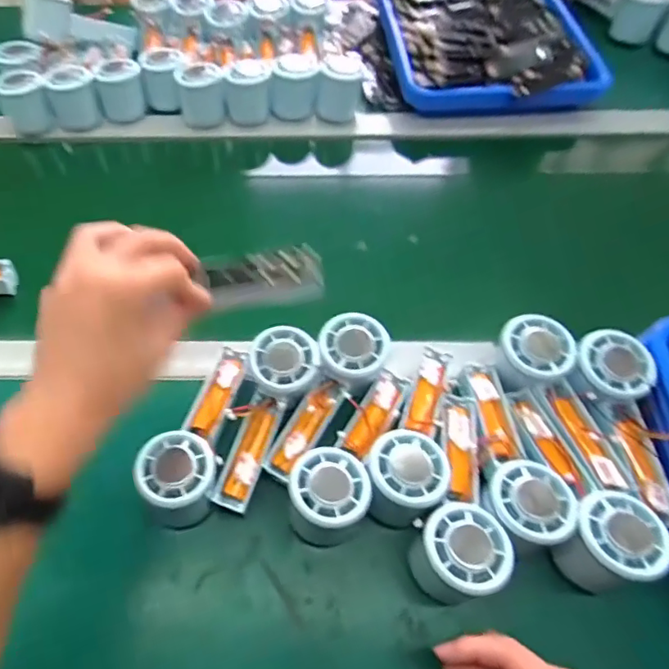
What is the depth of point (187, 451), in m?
0.395
